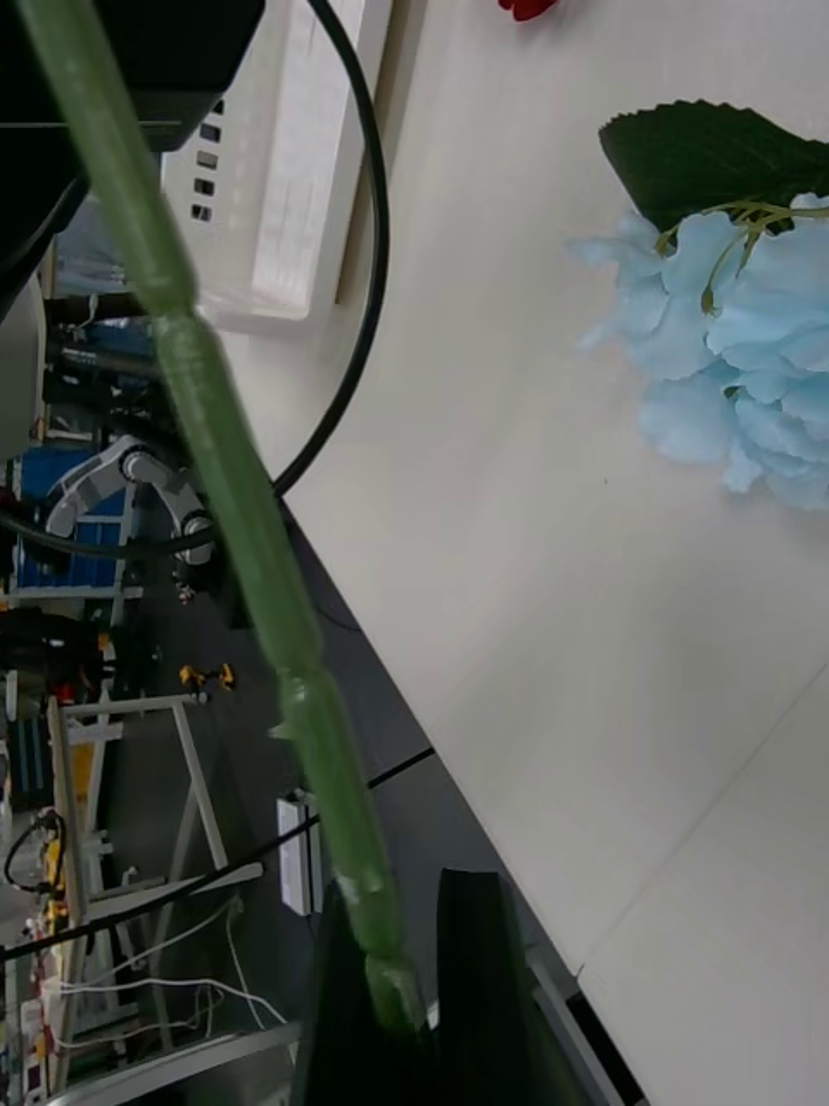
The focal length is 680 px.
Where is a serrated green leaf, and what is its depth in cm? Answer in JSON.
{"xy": [669, 163], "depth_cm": 23.9}
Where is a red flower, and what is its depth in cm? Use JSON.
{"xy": [518, 9], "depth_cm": 35.9}
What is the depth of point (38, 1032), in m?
3.015
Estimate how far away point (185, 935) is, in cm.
346.3
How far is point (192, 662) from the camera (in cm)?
358.4
